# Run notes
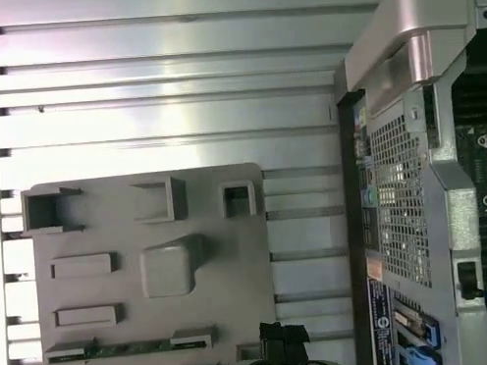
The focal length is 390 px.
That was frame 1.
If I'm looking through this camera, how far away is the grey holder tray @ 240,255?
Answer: From the viewpoint of this photo, the grey holder tray @ 240,255 is 36 cm away.
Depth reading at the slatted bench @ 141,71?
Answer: Along the camera's viewing axis, the slatted bench @ 141,71 is 38 cm out.
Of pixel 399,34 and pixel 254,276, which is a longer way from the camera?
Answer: Checking pixel 399,34 against pixel 254,276, the farther from the camera turns out to be pixel 254,276.
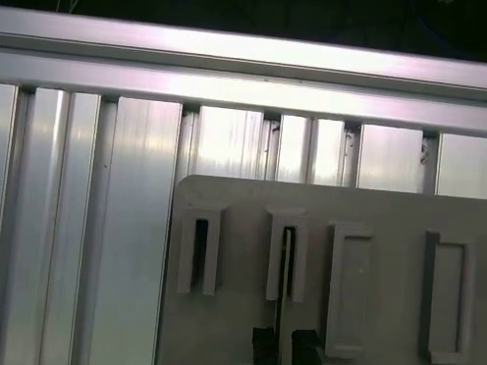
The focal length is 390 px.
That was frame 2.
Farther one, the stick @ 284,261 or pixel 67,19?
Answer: As for the stick @ 284,261 and pixel 67,19, the farther away is pixel 67,19.
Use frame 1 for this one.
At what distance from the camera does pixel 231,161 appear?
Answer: Pixel 231,161 sits 37 cm from the camera.
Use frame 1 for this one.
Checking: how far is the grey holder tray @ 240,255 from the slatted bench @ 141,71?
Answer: The distance of the grey holder tray @ 240,255 from the slatted bench @ 141,71 is about 20 cm.
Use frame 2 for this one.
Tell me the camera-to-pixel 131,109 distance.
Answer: Measured from the camera, pixel 131,109 is 19 cm away.
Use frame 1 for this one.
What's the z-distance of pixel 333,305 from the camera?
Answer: The distance from the camera to pixel 333,305 is 37 cm.
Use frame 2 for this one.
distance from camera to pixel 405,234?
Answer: Pixel 405,234 lies at roughly 18 cm from the camera.
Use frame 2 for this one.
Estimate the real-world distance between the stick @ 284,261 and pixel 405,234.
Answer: The Euclidean distance from the stick @ 284,261 to pixel 405,234 measures 6 cm.
